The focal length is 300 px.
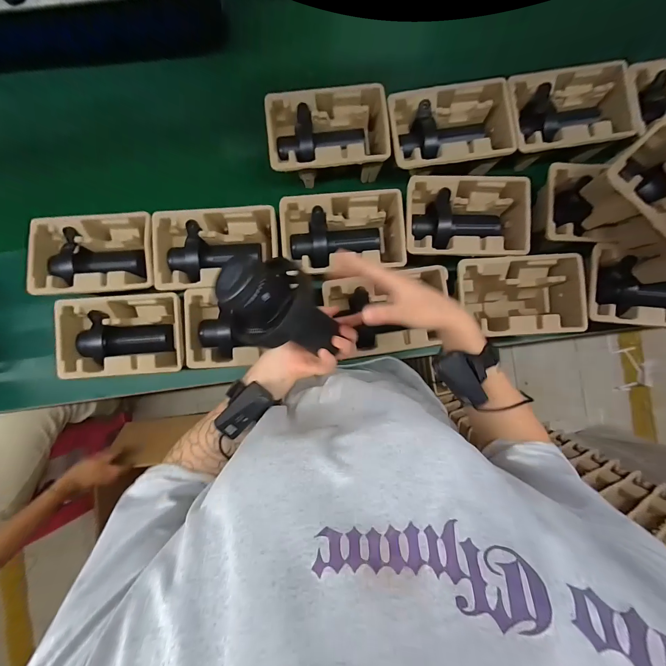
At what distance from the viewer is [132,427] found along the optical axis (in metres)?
1.094

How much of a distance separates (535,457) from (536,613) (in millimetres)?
215

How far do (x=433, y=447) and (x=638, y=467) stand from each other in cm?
143.7

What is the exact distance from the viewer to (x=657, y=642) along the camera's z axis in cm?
14.2

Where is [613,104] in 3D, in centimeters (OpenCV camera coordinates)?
(51.7, -42.1, 54.9)

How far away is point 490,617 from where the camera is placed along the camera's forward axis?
0.148m

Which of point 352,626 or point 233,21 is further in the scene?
point 233,21

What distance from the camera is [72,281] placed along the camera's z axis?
54.9 centimetres

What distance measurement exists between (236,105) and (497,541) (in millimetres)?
988

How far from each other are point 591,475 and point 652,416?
1.123m

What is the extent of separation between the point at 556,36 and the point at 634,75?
49.4cm

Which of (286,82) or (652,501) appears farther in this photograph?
(286,82)

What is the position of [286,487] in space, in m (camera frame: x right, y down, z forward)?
(-0.035, 0.115, 0.222)

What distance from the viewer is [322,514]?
7.99 inches

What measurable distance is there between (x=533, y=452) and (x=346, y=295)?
366 mm

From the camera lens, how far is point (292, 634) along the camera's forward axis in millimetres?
142

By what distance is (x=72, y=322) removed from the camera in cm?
56.1

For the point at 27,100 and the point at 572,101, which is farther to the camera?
the point at 27,100

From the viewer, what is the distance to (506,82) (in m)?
0.547

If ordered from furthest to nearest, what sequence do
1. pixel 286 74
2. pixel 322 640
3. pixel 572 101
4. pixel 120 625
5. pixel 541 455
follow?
pixel 286 74 > pixel 572 101 > pixel 541 455 > pixel 120 625 > pixel 322 640

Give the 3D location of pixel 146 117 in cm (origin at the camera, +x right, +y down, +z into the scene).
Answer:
(-41.4, -47.7, 65.9)

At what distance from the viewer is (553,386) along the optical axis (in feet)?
4.528

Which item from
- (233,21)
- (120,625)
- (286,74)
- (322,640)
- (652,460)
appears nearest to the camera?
(322,640)
